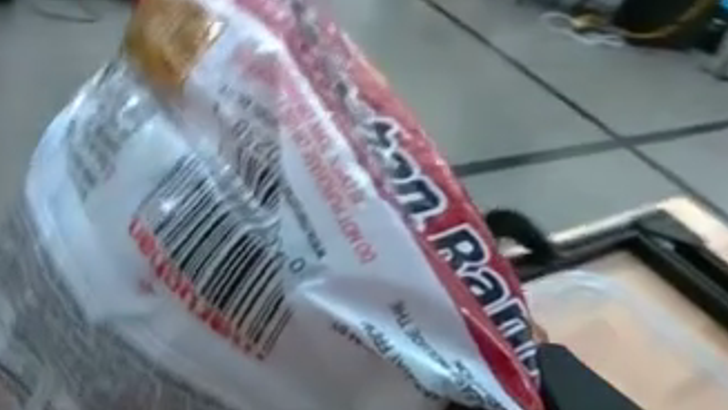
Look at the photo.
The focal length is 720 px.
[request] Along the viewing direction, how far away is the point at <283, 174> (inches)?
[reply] The depth is 4.0 in.
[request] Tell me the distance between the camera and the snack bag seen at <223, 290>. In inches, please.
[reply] Looks like 4.0 in.
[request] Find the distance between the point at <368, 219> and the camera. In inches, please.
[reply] The depth is 3.8 in.
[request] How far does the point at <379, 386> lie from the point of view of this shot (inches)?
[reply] It's 3.6 in away.
